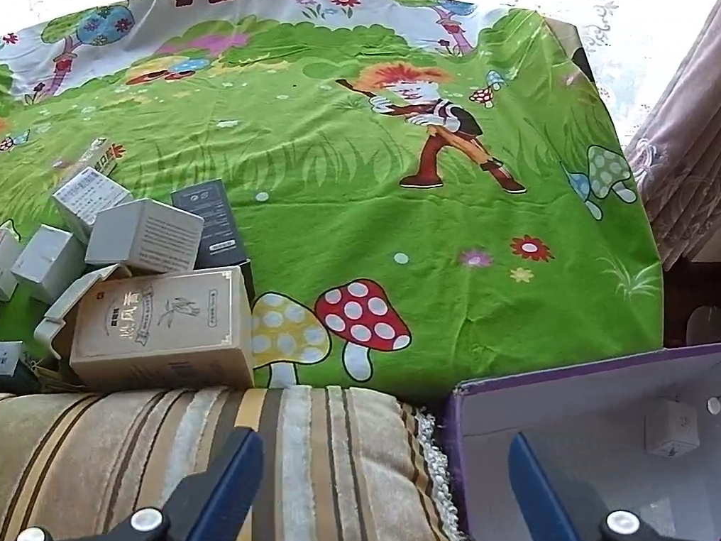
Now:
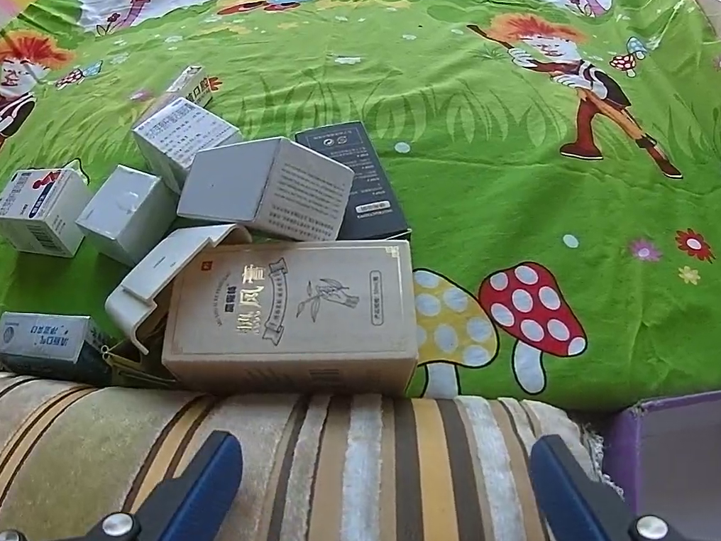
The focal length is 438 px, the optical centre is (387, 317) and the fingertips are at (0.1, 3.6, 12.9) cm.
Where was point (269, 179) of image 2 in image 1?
[138, 229]
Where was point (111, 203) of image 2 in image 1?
[37, 255]
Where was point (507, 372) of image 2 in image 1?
[338, 366]
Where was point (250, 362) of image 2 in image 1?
[127, 359]
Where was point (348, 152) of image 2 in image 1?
[208, 204]
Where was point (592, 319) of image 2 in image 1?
[417, 320]
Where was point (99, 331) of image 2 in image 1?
[29, 353]
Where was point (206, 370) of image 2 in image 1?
[98, 369]
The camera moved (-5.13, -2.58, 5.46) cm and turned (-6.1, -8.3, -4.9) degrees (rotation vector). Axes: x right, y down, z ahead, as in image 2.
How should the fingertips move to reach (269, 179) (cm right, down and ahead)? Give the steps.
Match in image 1: (138, 229)
Lens distortion: too large to triangulate
Estimated depth ≈ 15.3 cm
Right of the camera ≈ -4.4 cm
Down from the camera ≈ -5.1 cm
From the fingertips = (right, down, depth) - fingertips = (-4.4, -5.1, 15.3) - (0.1, 3.6, 12.9) = (-4.5, -8.7, 2.4) cm
Between the fingers? no
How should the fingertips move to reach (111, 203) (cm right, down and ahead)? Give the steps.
Match in image 1: (37, 255)
Lens distortion: too large to triangulate
Estimated depth ≈ 20.2 cm
Right of the camera ≈ -15.3 cm
Down from the camera ≈ -6.3 cm
From the fingertips = (right, down, depth) - fingertips = (-15.3, -6.3, 20.2) - (0.1, 3.6, 12.9) = (-15.4, -9.9, 7.3) cm
Between the fingers? no
